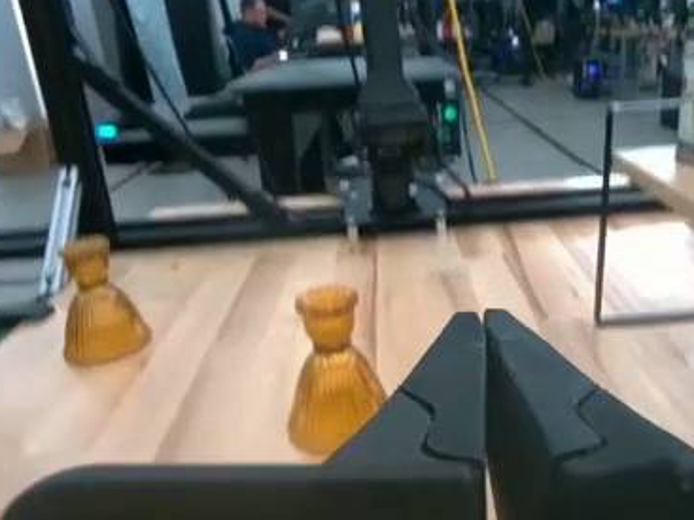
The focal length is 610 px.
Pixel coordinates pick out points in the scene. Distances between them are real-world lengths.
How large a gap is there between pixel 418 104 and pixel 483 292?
250 millimetres

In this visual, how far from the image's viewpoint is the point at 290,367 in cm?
48.6

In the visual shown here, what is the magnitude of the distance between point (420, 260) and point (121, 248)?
0.37 metres

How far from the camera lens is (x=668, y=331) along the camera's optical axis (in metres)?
0.47

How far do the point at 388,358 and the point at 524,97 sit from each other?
5.92m

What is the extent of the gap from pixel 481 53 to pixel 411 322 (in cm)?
582.7

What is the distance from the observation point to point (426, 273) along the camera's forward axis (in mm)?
629

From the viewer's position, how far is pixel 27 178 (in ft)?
16.78

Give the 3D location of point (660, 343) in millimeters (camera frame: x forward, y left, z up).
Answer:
(454, -246, -66)

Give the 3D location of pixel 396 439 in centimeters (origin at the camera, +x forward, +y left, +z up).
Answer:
(6.2, -0.5, -1.8)

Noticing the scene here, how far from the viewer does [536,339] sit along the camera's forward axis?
0.09 m

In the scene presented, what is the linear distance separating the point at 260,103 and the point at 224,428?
2.893 ft

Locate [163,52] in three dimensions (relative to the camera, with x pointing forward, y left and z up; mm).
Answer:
(5114, 1470, 1696)

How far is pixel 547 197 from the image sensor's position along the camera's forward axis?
778mm

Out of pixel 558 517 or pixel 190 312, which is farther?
pixel 190 312

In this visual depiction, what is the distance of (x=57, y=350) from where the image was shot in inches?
22.08

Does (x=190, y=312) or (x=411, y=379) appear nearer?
(x=411, y=379)

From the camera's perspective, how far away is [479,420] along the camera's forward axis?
66mm

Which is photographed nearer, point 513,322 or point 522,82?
point 513,322

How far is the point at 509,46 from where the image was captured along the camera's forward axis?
5753mm

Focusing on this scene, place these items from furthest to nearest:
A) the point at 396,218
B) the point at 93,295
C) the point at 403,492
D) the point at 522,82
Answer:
the point at 522,82 > the point at 396,218 > the point at 93,295 > the point at 403,492

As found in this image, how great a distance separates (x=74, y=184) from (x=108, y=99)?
10.8 centimetres

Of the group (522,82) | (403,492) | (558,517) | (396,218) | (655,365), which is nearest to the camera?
(403,492)
